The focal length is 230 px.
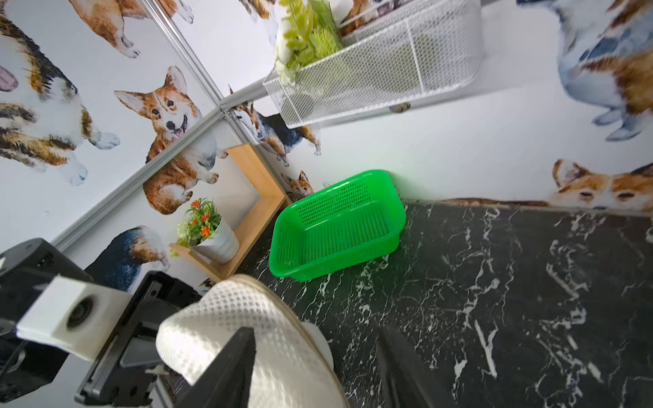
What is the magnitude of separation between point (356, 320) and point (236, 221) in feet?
1.99

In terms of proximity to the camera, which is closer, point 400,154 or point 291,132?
point 400,154

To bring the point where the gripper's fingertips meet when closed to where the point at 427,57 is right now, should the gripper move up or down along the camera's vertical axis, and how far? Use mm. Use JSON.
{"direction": "up", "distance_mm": 253}

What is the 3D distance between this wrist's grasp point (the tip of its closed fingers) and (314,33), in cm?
41.9

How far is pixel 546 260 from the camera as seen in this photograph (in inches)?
16.75

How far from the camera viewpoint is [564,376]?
0.32m

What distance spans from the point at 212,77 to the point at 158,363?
824 mm

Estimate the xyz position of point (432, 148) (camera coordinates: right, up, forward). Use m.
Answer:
(0.284, 0.135, 0.559)

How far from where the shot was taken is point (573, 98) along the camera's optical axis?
0.38 metres

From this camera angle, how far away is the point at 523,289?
41.2 centimetres

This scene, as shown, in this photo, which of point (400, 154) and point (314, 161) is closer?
point (400, 154)

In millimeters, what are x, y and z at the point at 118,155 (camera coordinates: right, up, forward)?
(-563, 137, 647)

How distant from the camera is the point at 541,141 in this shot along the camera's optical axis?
1.433ft

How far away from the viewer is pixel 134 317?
21.2 cm

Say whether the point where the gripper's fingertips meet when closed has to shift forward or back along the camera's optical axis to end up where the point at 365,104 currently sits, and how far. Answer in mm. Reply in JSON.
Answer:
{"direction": "forward", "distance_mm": 323}

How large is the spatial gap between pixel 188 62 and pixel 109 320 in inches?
31.88

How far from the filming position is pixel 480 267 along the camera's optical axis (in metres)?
0.47

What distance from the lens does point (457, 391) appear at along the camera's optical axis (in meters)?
0.36

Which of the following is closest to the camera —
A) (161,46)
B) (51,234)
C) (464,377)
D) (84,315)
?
(84,315)

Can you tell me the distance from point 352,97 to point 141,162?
653 millimetres

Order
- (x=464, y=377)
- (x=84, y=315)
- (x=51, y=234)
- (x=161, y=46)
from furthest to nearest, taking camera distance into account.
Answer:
(x=161, y=46)
(x=51, y=234)
(x=464, y=377)
(x=84, y=315)

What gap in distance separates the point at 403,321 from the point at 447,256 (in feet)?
0.56

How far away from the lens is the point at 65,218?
1.887ft

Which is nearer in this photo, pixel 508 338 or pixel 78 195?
pixel 508 338

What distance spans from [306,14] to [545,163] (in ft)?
1.73

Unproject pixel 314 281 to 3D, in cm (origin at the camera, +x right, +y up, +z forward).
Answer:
(-0.7, -19.4, 64.3)

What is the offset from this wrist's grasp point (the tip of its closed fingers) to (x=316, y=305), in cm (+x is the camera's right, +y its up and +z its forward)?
(-0.1, -18.7, 49.3)
